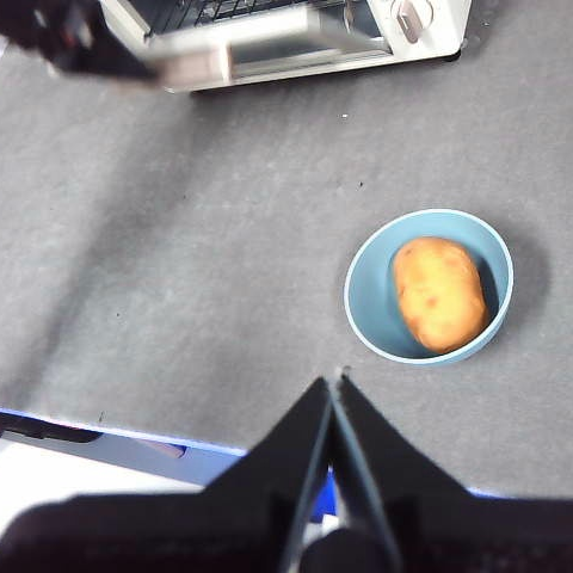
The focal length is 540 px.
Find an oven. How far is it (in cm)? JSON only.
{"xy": [203, 44], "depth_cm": 46.7}
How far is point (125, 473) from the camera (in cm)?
48.6
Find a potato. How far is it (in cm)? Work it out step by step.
Location: (437, 279)
Opposite edges: (399, 302), (480, 283)
Size in the image = √((480 - 399)² + (302 - 283)²) = 83 px
Physical size ≈ 5.8 cm
Distance = focal length · physical size / size in the image = 540 · 5.8 / 83 = 37.7 cm
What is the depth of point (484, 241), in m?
0.391
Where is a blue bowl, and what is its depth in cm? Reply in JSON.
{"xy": [370, 303], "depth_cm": 41.4}
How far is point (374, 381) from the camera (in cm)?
42.3
